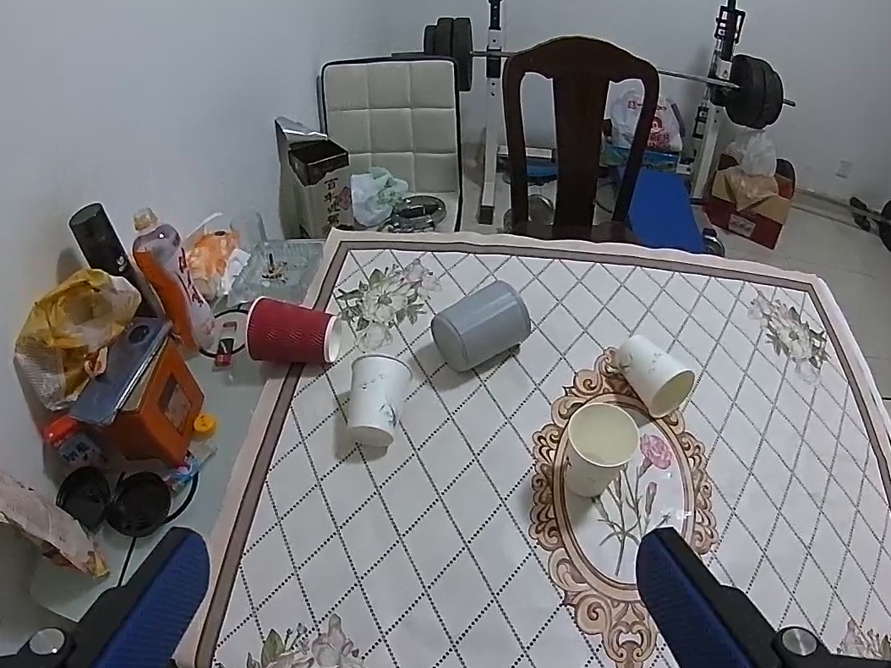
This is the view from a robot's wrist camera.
1. how big is the grey cup at pixel x=489, y=321 lengthwise
(Unit: mm) No need to be exact. Leave out the unit.
120
2. Could you tell me whether the grey cup at pixel x=489, y=321 would fit into a gap 50 mm wide? Yes or no?
no
3. distance camera the white paper cup at pixel x=601, y=432
(Unit: mm) No need to be exact. Leave out the unit.
495
4. From where this photo was taken, how far away is the orange box at pixel x=155, y=424 (mm)? No need to be exact. Leave out the unit.
539
5. So how far away from us is the grey cup at pixel x=489, y=321 in this picture (mm)? No need to be exact. Leave out the unit.
617
